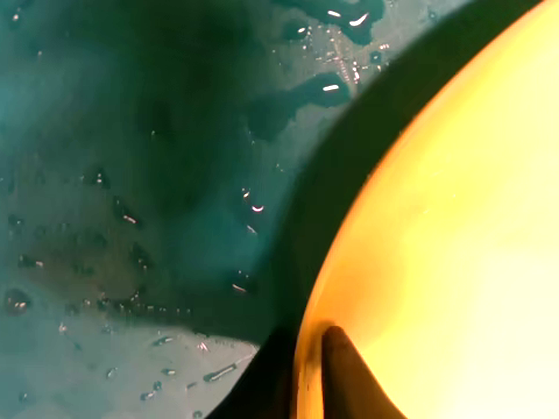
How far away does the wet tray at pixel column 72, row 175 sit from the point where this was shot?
8.1 cm
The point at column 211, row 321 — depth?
9.5 cm
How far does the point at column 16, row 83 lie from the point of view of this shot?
7.5 cm
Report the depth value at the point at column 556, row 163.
8.4 cm
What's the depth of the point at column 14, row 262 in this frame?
8.6 cm
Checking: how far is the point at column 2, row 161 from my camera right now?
7.9 cm
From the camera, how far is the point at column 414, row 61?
7.7 cm
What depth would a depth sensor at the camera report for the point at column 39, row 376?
9.6 cm
